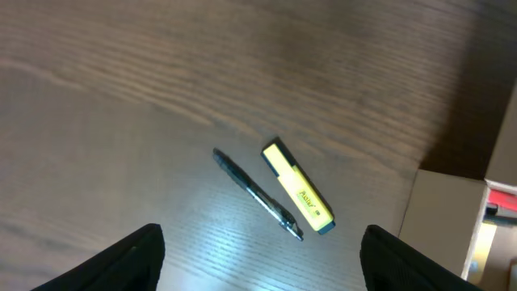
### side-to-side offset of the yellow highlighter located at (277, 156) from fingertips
1.9 cm right

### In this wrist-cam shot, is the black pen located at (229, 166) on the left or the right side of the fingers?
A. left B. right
A. left

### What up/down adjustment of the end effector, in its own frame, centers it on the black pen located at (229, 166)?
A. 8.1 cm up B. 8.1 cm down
B. 8.1 cm down

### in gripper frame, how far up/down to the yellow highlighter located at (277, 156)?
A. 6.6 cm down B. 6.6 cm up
A. 6.6 cm down

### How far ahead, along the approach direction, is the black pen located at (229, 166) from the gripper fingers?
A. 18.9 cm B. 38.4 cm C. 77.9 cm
A. 18.9 cm

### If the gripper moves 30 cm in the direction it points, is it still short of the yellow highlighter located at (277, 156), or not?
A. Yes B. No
B. No

